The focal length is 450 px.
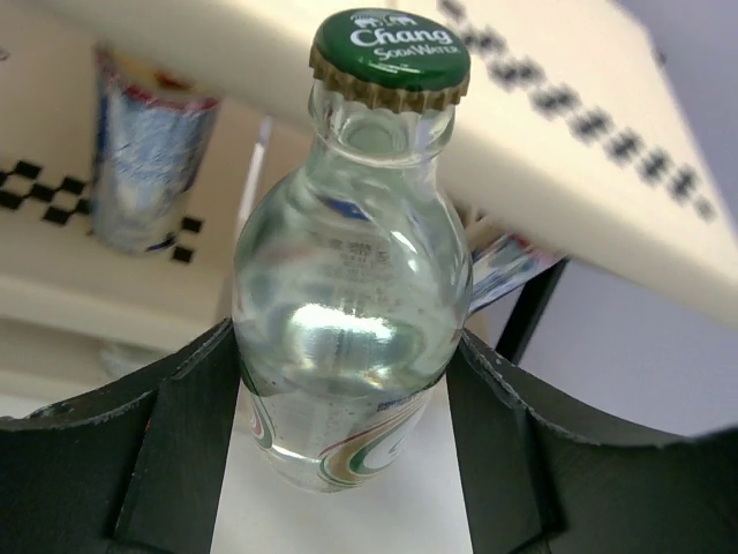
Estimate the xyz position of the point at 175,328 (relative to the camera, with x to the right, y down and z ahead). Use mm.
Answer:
(-115, 29, 269)

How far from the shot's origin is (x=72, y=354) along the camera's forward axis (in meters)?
0.41

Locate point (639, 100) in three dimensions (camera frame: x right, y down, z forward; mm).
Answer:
(155, -102, 254)

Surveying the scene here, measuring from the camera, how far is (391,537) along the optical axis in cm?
52.0

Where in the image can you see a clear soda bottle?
[352,290]

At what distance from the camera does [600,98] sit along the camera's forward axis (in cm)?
21.8

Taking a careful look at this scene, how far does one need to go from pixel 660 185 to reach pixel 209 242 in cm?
26.2

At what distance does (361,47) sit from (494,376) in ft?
0.23

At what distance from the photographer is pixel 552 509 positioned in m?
0.06

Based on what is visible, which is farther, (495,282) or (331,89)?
(495,282)

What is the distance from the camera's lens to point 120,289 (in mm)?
260

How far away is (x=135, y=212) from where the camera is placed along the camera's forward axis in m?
0.24

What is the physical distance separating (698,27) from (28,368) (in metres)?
0.61

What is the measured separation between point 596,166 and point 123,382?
178 mm

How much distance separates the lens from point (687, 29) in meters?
0.34

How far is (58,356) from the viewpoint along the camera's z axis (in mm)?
400

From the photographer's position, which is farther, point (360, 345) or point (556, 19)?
point (556, 19)

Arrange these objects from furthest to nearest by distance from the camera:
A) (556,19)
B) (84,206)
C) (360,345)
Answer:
(84,206), (556,19), (360,345)
